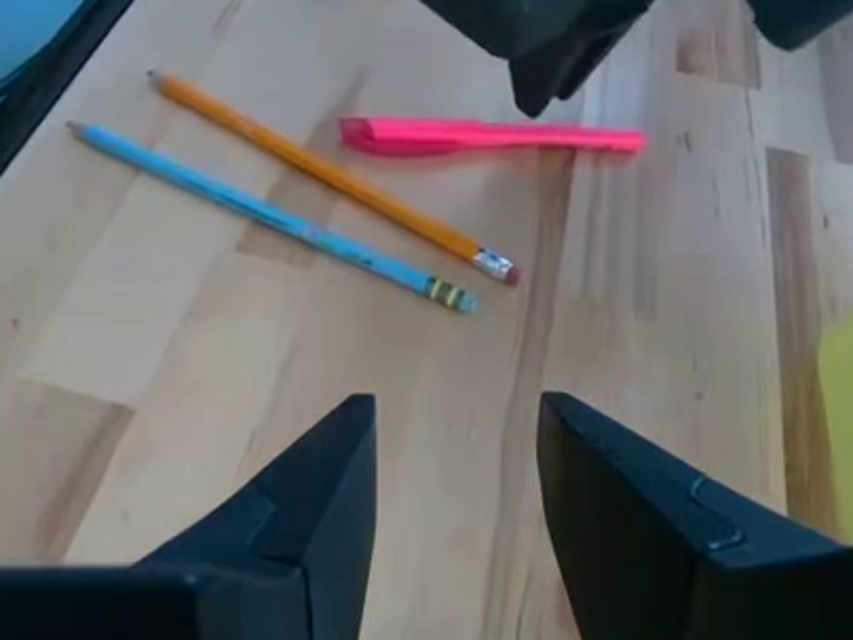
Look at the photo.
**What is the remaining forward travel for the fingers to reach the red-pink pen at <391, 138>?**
The red-pink pen at <391, 138>: 20.2 cm.

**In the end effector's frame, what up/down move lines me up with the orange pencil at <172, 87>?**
Go 3.8 cm up.

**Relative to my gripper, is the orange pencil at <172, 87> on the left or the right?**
Looks like left.

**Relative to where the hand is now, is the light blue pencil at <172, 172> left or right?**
My answer: left.

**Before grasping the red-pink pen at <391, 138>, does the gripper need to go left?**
Yes

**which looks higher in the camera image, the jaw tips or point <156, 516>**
The jaw tips are higher in the camera image.

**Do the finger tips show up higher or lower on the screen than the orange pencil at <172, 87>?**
In the image, the finger tips appear lower than the orange pencil at <172, 87>.

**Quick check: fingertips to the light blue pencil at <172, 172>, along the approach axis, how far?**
Close to 18.4 cm.

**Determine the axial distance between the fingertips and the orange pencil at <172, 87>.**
Roughly 22.4 cm ahead of the tips.

